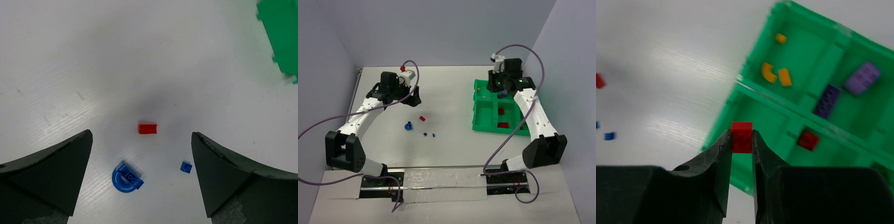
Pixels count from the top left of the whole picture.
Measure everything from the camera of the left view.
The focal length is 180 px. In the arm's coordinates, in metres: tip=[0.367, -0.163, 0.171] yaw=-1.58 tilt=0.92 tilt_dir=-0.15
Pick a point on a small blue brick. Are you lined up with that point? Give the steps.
Small blue brick: at (186, 166)
Going straight down, the gripper lands at: (127, 125)
Gap right in the image: about 0.105 m
Gap up in the image: about -0.072 m
Image right, in the arm's axes = (cos(yaw), sin(yaw)) = (cos(-1.58), sin(-1.58)) = (-0.009, -1.000)
Image up, in the arm's axes = (-sin(yaw), cos(yaw)) = (1.000, -0.009)
Move = gap right * image right + gap up * image up = 0.105 * (-0.009, -1.000) + (-0.072) * (1.000, -0.009) = (-0.073, -0.104) m
Goal = tip + move = (0.367, -0.163) + (-0.073, -0.104) = (0.294, -0.267) m
Length of the move = sqrt((-0.073)^2 + (-0.104)^2) = 0.127 m
Lined up (within 0.02 m)? 0.127 >= 0.02, so no
